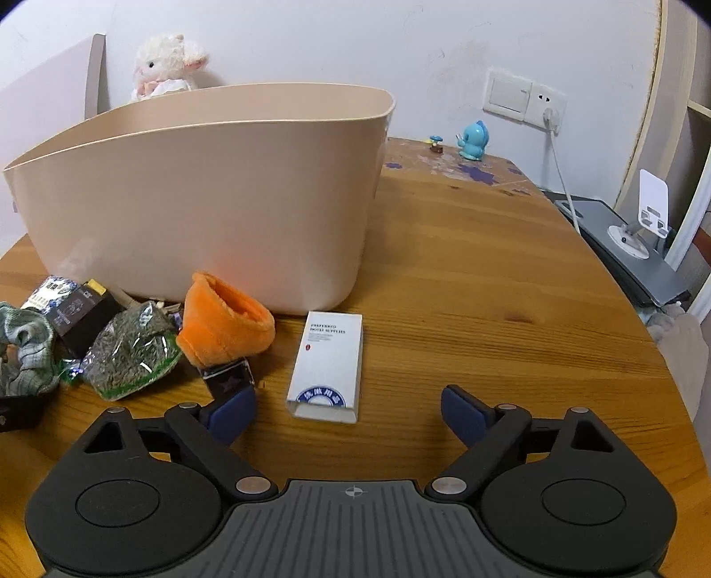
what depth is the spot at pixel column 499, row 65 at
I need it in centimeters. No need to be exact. 44 cm
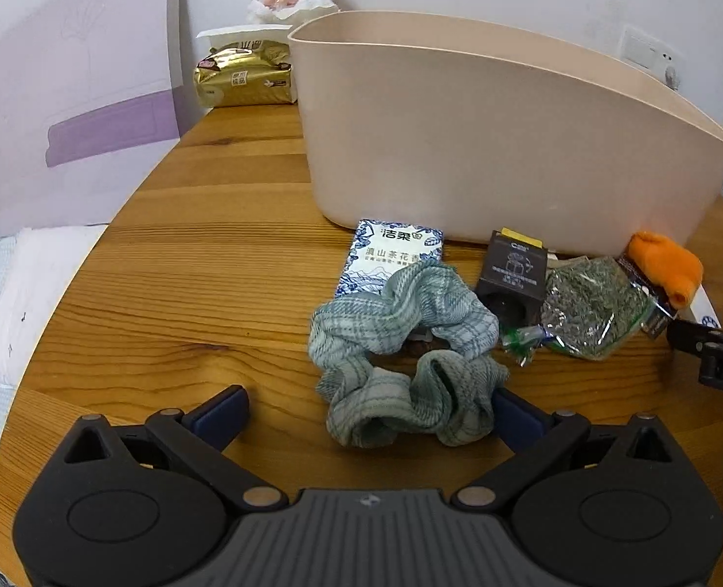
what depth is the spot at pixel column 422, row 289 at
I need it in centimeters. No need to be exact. 15 cm
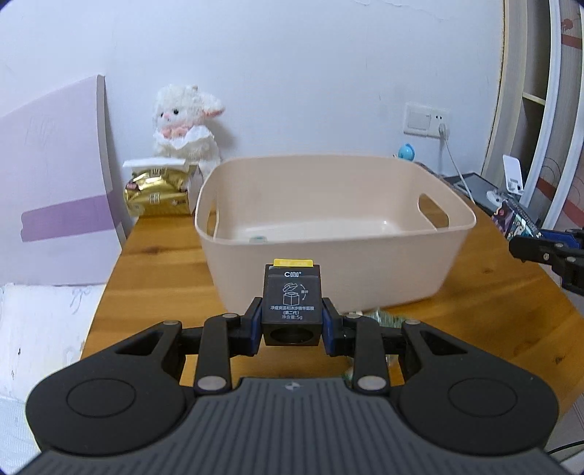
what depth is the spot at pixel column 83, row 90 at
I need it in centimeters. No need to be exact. 43 cm
